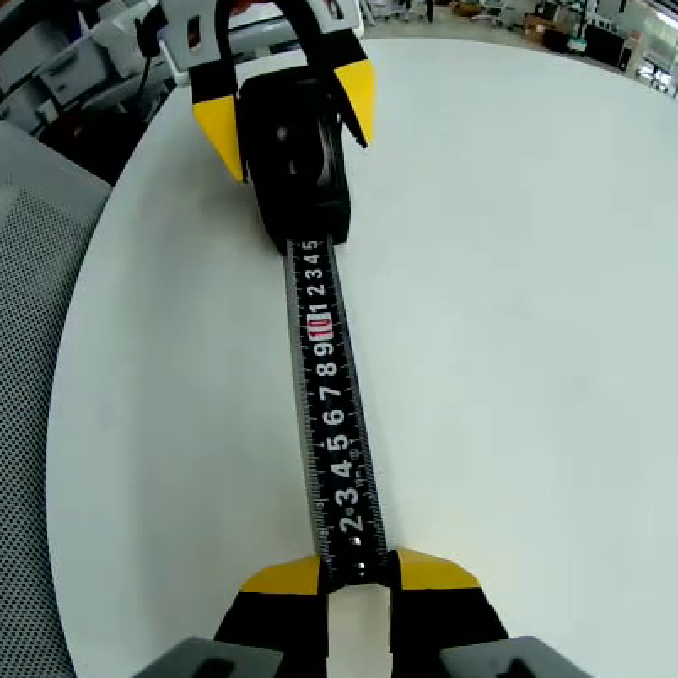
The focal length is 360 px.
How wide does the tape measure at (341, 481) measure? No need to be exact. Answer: approx. 2 cm
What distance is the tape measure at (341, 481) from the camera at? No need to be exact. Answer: approx. 12 cm
